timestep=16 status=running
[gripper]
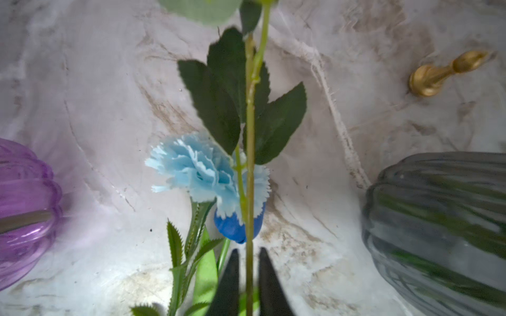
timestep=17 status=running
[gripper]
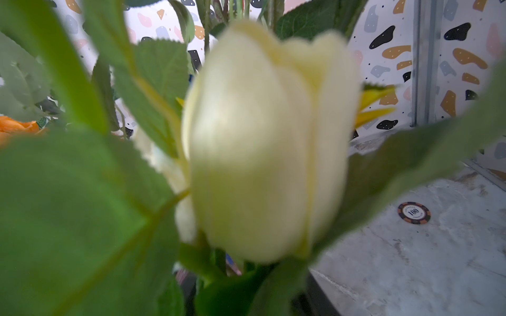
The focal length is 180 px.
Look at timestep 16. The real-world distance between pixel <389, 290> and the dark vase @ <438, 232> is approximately 9 cm.
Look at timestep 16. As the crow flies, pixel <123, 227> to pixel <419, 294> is 20 cm.
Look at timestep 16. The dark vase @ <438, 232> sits 9 cm from the camera.
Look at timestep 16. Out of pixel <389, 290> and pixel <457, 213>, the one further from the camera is pixel <389, 290>.
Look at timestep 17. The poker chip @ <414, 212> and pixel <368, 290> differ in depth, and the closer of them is pixel <368, 290>.
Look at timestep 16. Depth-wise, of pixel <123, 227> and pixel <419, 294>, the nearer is pixel <419, 294>.
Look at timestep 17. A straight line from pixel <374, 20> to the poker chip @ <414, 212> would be 36 cm long.
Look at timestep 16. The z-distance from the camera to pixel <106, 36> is 15 cm.
